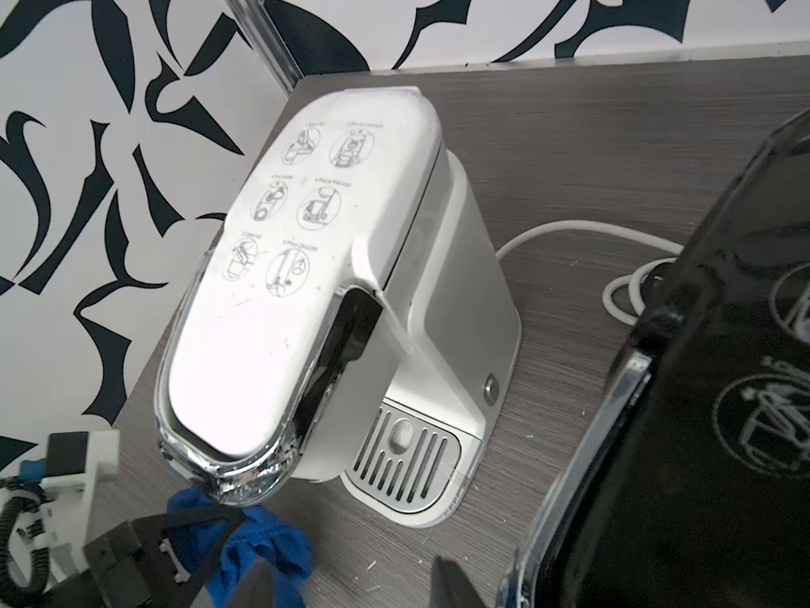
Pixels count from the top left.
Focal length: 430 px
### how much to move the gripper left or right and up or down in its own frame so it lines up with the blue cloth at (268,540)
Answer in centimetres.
You'd move 7.0 centimetres to the left and 18.7 centimetres down.

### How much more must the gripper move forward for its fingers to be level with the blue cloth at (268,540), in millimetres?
I'd say 164 millimetres.

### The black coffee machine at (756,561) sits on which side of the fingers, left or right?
That's right.

